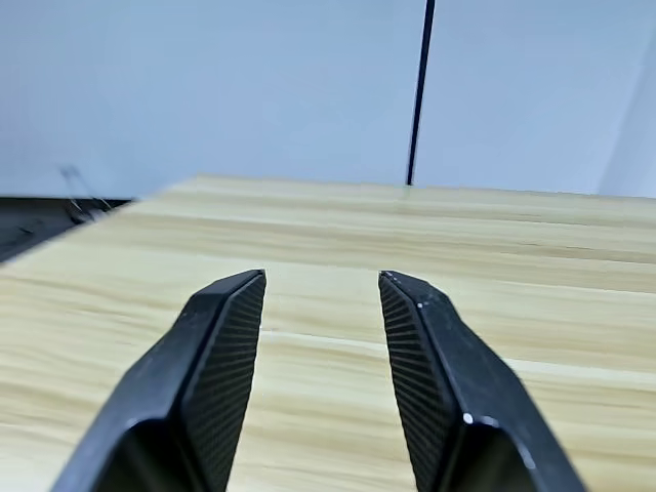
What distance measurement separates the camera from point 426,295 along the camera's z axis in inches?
2.86

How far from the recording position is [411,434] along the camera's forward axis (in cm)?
7.1

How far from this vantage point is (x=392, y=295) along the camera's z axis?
0.085 m

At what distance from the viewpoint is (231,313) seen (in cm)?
7.0

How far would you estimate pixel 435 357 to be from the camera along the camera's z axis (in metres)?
0.058

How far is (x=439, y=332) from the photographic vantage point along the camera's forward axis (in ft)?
0.205

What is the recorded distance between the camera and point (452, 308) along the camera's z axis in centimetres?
7.0

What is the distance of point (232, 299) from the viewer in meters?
0.071
